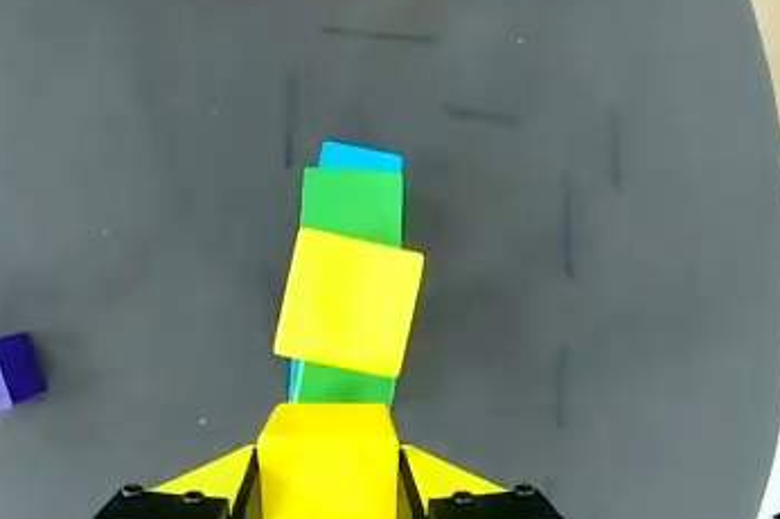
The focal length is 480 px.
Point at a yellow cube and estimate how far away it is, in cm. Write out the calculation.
Location: (348, 305)
Endpoints: (287, 290), (410, 317)
Size in the image = sqrt((410 - 287)^2 + (317 - 290)^2) = 126 px
Actual size ≈ 2.9 cm
Distance from the camera = focal length * actual size / size in the image = 480 * 2.9 / 126 = 11.0 cm
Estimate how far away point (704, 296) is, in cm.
21.3
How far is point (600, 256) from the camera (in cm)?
20.7
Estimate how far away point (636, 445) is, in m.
0.21
